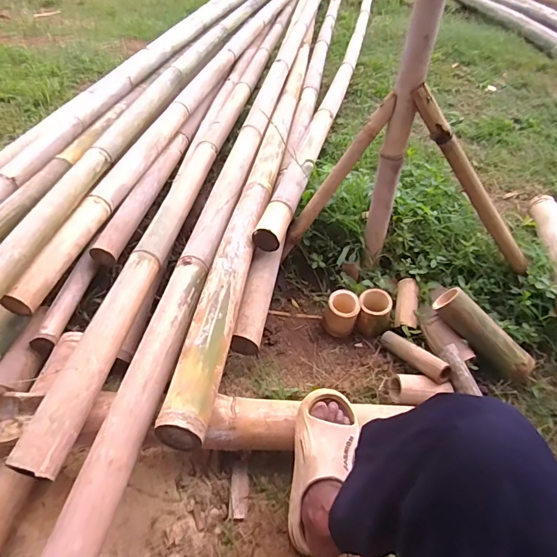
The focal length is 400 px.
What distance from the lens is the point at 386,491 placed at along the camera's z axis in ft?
1.53

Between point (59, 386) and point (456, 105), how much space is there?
1.84 meters

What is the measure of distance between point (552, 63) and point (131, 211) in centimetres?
226.5

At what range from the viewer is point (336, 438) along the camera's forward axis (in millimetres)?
711

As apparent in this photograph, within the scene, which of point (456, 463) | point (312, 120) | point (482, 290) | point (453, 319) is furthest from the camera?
point (312, 120)

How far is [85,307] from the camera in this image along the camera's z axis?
1.06 meters

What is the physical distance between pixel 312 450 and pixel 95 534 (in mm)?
329

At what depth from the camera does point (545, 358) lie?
975 millimetres

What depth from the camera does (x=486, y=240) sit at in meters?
1.07

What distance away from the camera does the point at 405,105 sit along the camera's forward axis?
31.88 inches

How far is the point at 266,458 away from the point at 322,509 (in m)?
0.21

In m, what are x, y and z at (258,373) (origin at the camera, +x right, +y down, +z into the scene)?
(-0.045, 0.214, 0.941)

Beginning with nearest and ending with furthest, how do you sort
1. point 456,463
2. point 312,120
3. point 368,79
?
point 456,463 → point 312,120 → point 368,79

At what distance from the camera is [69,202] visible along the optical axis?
987mm

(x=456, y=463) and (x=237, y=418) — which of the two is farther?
(x=237, y=418)

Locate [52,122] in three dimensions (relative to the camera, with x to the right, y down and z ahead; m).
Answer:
(-0.763, -0.531, 1.356)

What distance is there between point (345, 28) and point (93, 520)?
8.679 ft

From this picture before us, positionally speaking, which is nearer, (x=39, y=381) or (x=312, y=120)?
(x=39, y=381)

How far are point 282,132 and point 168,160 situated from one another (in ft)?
1.28

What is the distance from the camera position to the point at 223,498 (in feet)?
2.49

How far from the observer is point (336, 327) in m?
1.01

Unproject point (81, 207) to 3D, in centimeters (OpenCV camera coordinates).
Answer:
(-49.5, -18.2, 102.5)

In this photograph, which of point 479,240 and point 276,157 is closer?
point 479,240
